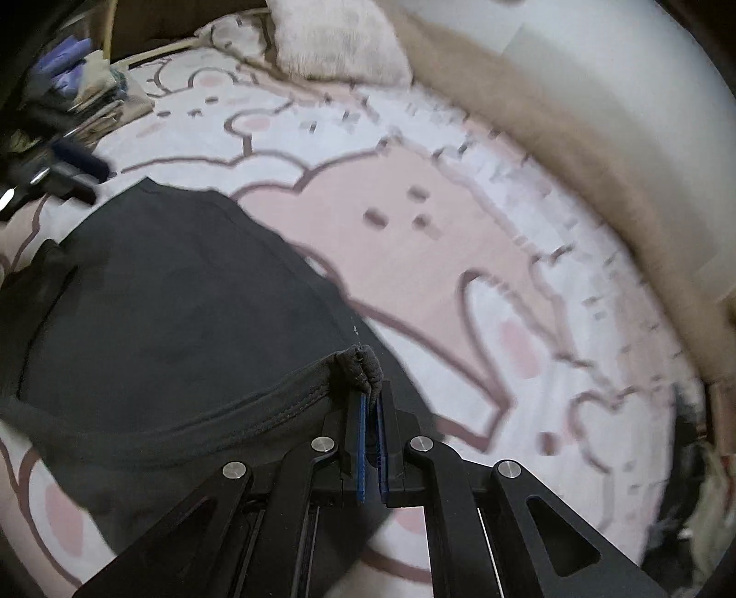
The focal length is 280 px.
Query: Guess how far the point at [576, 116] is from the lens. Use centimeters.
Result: 51.9 cm.
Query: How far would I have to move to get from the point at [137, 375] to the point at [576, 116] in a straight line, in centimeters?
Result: 106.4 cm.
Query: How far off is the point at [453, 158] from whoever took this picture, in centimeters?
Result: 39.9 cm.
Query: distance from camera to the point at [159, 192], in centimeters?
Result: 18.8 cm.
